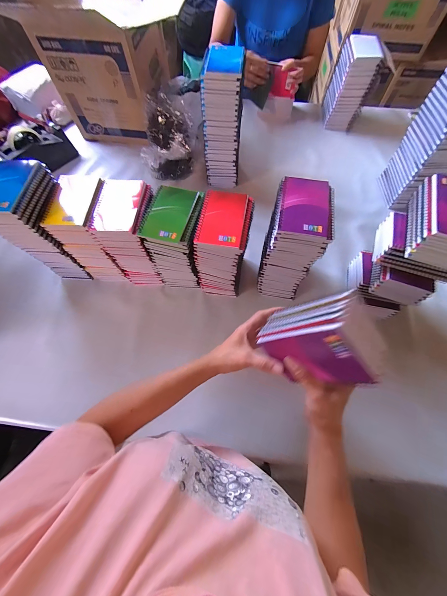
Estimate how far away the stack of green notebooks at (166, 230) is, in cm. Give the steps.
Edge pixels: (173, 186), (167, 285)
Actual span ≈ 23.0 cm
Span in pixels = √((173 - 167)² + (285 - 186)²) = 99 px
Focal length ≈ 230 px
Distance from the camera = focal length · actual span / span in pixels = 230 · 23.0 / 99 = 53.4 cm
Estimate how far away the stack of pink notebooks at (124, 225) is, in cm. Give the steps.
Edge pixels: (123, 180), (135, 284)
Actual span ≈ 25.2 cm
Span in pixels = √((135 - 123)² + (284 - 180)²) = 105 px
Distance from the camera = focal length · actual span / span in pixels = 230 · 25.2 / 105 = 55.2 cm
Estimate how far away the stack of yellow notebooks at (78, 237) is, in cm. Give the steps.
Edge pixels: (68, 175), (93, 278)
Actual span ≈ 25.7 cm
Span in pixels = √((93 - 68)² + (278 - 175)²) = 106 px
Distance from the camera = focal length · actual span / span in pixels = 230 · 25.7 / 106 = 55.8 cm
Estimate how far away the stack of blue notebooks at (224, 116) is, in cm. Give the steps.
Edge pixels: (223, 45), (217, 188)
Actual span ≈ 39.9 cm
Span in pixels = √((223 - 217)² + (188 - 45)²) = 143 px
Distance from the camera = focal length · actual span / span in pixels = 230 · 39.9 / 143 = 64.2 cm
